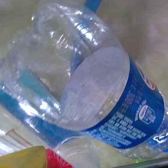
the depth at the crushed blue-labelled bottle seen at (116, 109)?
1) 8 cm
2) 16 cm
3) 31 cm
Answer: 1)
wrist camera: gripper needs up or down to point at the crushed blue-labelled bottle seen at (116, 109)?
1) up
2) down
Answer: 1)
